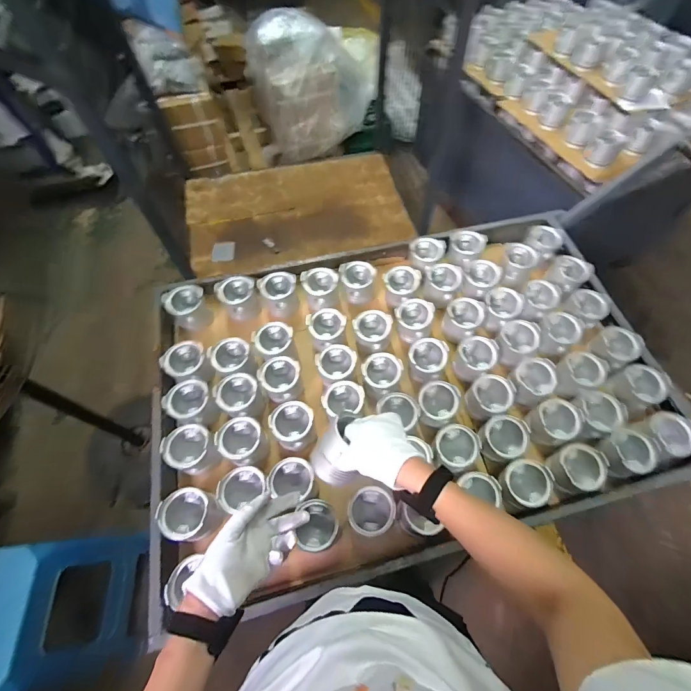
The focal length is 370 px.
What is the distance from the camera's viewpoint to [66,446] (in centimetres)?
138.4

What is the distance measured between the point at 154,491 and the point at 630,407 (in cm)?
97.6

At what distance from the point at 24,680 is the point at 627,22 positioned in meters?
2.479

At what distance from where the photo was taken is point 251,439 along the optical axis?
0.785 m

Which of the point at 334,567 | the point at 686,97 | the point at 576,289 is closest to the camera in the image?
the point at 334,567

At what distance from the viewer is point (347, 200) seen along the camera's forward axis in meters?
1.836

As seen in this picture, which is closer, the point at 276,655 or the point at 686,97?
the point at 276,655

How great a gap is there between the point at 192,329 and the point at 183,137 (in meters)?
1.190

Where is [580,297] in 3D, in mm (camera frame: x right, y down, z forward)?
(561, -114, 840)

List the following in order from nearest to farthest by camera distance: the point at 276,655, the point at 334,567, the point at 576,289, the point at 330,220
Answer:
1. the point at 276,655
2. the point at 334,567
3. the point at 576,289
4. the point at 330,220

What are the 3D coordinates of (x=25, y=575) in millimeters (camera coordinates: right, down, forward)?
(-670, 484, 835)

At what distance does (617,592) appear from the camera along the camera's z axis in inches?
44.54

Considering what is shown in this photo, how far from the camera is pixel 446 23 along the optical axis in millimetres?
1422

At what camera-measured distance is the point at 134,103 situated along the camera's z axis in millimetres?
1536

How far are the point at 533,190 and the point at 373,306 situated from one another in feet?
2.516

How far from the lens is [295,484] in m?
0.743

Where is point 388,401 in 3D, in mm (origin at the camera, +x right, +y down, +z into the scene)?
(95, 120, 796)

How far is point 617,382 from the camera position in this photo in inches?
30.42

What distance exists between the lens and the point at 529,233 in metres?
0.983

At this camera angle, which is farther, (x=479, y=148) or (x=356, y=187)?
(x=356, y=187)

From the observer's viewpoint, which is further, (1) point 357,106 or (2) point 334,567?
(1) point 357,106

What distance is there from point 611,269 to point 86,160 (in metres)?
2.561

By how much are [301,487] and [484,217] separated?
4.059ft
